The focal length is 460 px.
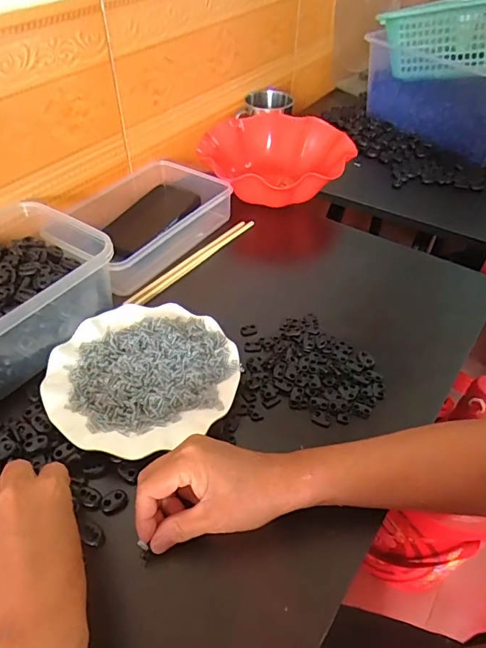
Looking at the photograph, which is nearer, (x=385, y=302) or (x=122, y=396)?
(x=122, y=396)

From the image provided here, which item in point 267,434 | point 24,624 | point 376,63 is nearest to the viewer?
point 24,624

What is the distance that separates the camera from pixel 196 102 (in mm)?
736

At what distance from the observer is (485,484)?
33.7 cm

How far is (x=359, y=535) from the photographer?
34.4cm

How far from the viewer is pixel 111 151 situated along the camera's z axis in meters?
0.64

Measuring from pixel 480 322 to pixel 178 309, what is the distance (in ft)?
1.13

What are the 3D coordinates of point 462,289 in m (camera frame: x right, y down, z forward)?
(0.266, -0.040, 0.567)

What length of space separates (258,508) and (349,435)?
138 millimetres

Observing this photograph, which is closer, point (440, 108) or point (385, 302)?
point (385, 302)

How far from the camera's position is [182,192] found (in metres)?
0.72

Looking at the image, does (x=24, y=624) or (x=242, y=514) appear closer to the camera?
(x=24, y=624)

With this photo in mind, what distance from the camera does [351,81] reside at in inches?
40.96

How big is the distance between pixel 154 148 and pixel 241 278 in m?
0.25

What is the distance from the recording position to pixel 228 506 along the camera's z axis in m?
0.32

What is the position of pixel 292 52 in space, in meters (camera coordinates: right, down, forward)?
(0.094, -0.515, 0.920)

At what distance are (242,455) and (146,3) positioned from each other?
1.890 ft

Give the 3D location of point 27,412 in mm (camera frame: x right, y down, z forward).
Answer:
(-205, 85, 423)

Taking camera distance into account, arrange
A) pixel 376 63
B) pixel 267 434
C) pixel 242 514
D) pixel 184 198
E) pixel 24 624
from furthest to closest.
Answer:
1. pixel 376 63
2. pixel 184 198
3. pixel 267 434
4. pixel 242 514
5. pixel 24 624

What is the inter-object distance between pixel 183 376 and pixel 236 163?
1.524 ft

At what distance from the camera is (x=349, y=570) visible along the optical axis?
0.33m

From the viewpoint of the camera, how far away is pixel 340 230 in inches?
25.92

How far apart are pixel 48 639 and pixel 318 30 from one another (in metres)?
1.04
